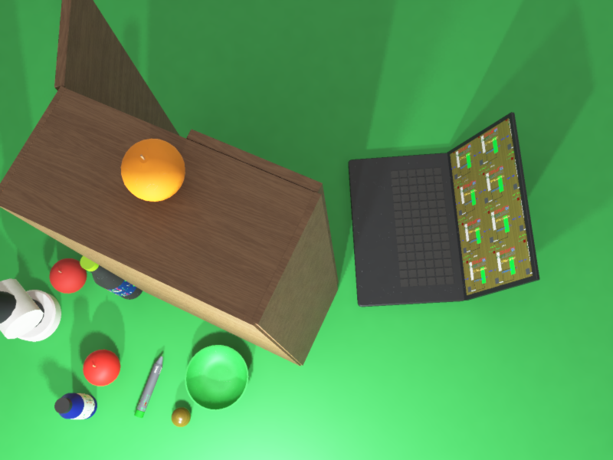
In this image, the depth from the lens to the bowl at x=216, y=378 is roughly 1.3 m.
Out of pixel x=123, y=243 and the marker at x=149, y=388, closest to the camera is pixel x=123, y=243.
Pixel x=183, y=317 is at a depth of 1.4 m.
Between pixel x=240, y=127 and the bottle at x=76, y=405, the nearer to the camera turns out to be the bottle at x=76, y=405.
